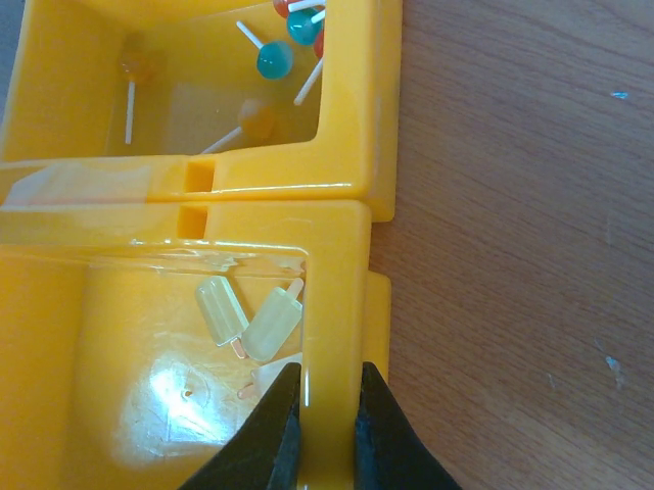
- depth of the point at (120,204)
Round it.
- About 10cm.
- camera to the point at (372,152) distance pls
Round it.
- The camera is 8cm from the point at (372,152).
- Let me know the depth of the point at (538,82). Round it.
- Roughly 14cm.
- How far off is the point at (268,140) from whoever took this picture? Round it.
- Around 17cm.
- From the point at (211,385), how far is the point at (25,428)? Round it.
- Around 8cm.
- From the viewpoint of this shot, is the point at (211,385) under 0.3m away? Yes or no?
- Yes
